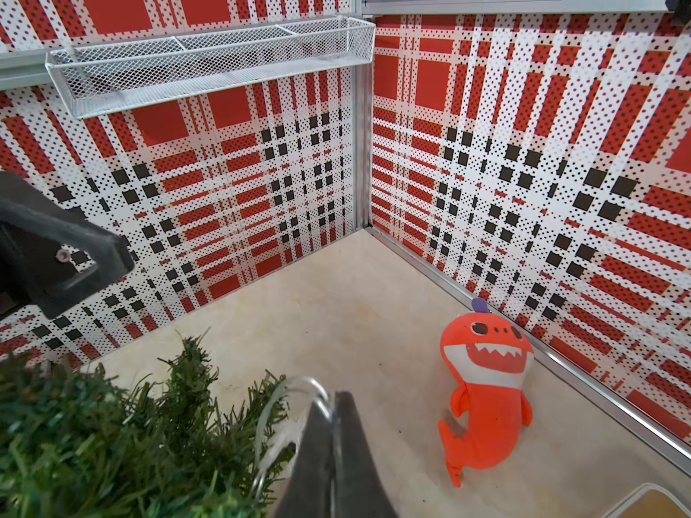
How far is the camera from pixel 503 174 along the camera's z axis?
493 mm

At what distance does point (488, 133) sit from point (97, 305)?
2.467 feet

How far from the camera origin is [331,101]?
2.032 ft

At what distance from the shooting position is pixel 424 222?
0.683m

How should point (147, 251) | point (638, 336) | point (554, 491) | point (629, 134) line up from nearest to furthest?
point (629, 134) → point (554, 491) → point (638, 336) → point (147, 251)

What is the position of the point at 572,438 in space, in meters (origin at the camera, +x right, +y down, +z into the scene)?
(0.312, 0.232, 0.423)

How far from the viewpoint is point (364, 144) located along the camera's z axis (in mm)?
691

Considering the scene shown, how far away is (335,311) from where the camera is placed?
0.589 m

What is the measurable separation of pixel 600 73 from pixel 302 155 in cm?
48.6

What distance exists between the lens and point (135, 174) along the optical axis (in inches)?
18.20

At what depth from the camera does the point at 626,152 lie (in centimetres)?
36.4

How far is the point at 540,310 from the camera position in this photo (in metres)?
0.553

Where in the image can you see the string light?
(317, 385)

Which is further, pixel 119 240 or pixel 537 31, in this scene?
pixel 537 31

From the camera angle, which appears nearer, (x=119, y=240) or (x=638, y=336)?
(x=119, y=240)

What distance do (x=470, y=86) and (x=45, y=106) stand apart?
24.17 inches

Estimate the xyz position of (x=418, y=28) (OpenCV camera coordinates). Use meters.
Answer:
(0.122, -0.366, 0.496)

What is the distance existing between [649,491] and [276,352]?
1.621 ft
